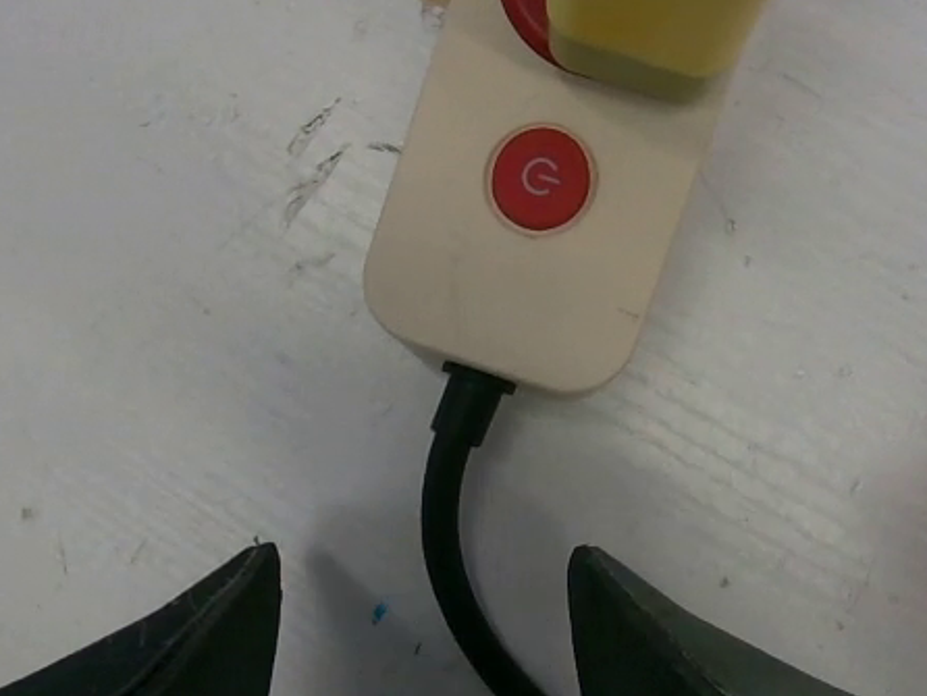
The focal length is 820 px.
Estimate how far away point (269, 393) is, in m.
0.160
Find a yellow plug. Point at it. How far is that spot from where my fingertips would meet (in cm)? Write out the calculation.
Where the fingertips would meet: at (422, 566), depth ≈ 14.9 cm
Yellow plug: at (647, 23), depth ≈ 9.5 cm
Ahead = object depth − fingertip depth = 9.5 − 14.9 = -5.4 cm
Right of the fingertips ≈ 2.7 cm
Down from the fingertips ≈ -7.0 cm
Straight-line distance = √(ahead² + right² + down²) = √((-5.4)² + 2.7² + (-7.0)²) = 9.2 cm
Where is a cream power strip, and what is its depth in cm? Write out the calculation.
Position in the image: (541, 185)
Opposite edges: (407, 136), (674, 230)
Span in the image = √((674 − 407)² + (230 − 136)²) = 283 px
Actual span ≈ 4.3 cm
Distance from the camera = focal length × actual span / span in the image = 820 × 4.3 / 283 = 12.5 cm
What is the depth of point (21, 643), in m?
0.170
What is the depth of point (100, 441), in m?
0.165
